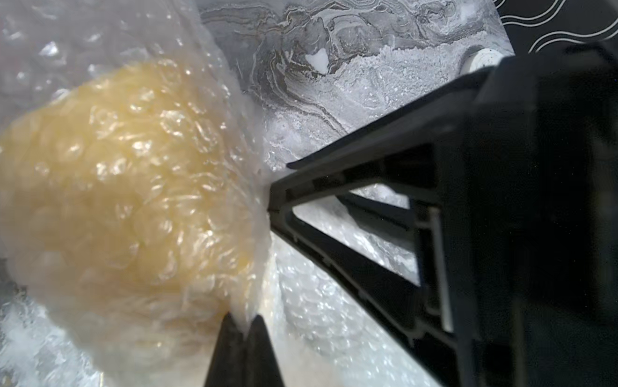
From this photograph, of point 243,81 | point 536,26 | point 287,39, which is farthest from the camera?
point 536,26

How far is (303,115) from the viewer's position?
21.8 cm

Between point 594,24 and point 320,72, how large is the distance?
1.229ft

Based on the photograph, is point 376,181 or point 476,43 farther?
point 476,43

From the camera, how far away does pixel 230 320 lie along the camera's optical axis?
0.297 feet

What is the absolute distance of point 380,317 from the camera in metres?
0.128

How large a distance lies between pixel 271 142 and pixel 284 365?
119 mm

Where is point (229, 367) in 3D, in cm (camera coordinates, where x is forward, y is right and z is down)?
(7.4, -1.9, 3.7)

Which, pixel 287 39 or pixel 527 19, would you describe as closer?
pixel 287 39

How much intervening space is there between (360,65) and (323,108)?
0.056 m

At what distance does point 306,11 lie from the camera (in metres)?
0.227

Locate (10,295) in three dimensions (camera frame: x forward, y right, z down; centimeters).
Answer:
(11.6, -12.7, 4.2)

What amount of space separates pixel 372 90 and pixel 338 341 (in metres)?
0.175

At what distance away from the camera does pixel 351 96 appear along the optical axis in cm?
24.8

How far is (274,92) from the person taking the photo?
0.205m

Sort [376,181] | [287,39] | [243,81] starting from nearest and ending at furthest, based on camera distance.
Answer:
1. [376,181]
2. [243,81]
3. [287,39]

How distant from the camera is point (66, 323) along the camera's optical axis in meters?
0.124

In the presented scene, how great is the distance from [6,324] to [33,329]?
1.0 cm

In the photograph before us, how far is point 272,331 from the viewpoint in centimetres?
17.0

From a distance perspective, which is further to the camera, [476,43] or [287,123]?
[476,43]

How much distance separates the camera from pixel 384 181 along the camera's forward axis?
0.340 ft

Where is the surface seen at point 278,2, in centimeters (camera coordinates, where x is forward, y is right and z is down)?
(21.1, -2.2, -12.6)
